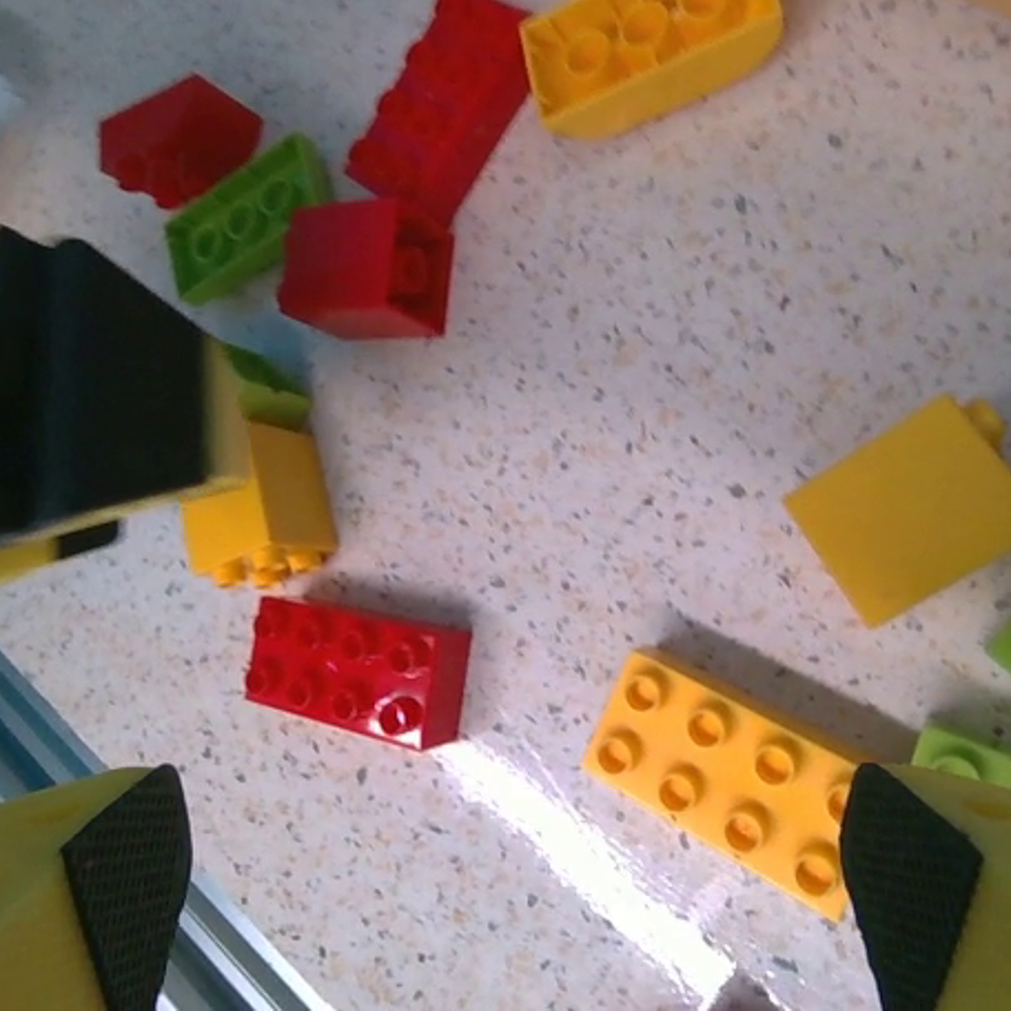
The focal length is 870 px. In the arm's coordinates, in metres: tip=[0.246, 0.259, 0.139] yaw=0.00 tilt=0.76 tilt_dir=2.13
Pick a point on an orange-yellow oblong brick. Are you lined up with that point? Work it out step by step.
Orange-yellow oblong brick: pixel (721, 785)
Spot straight below the gripper: (740, 716)
Error right in the picture ≈ -0.005 m
Error up in the picture ≈ -0.015 m
Picture right, in the arm's axes = (cos(yaw), sin(yaw)) = (cos(0.00), sin(0.00)) = (1.000, 0.000)
Picture up, in the arm's axes = (-sin(yaw), cos(yaw)) = (0.000, 1.000)
Move = error right · picture right + error up · picture up = -0.005 · (1.000, 0.000) + (-0.015) · (0.000, 1.000) = (-0.005, -0.015) m
Target = tip + move = (0.246, 0.259) + (-0.005, -0.015) = (0.241, 0.244) m
Distance to move = √((-0.005)² + (-0.015)²) = 0.016 m
Lined up (within 0.02 m)? 0.016 < 0.02, so yes
